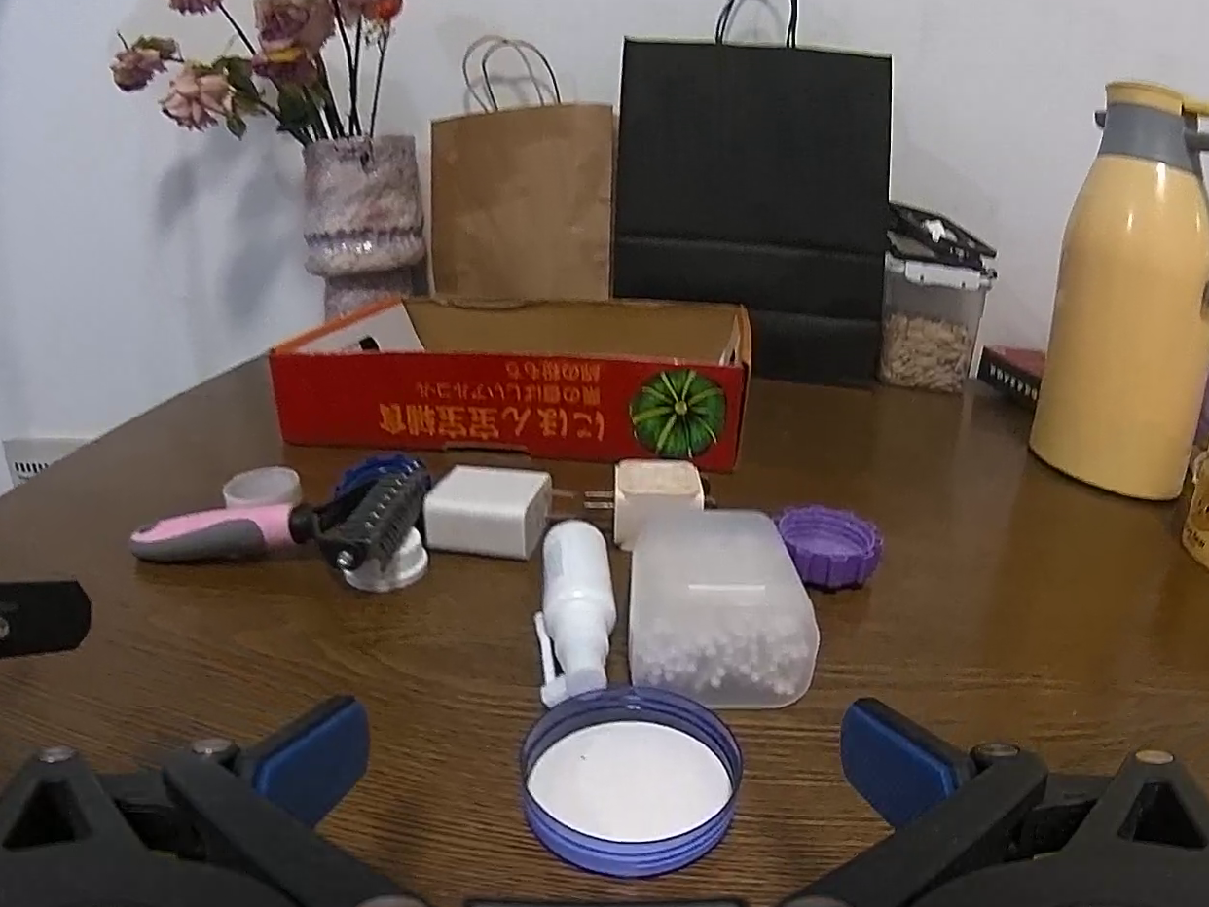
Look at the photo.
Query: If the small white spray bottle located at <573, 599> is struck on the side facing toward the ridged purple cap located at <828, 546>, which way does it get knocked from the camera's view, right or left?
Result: Left.
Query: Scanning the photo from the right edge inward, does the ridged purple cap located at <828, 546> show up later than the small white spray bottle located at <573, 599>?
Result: No.
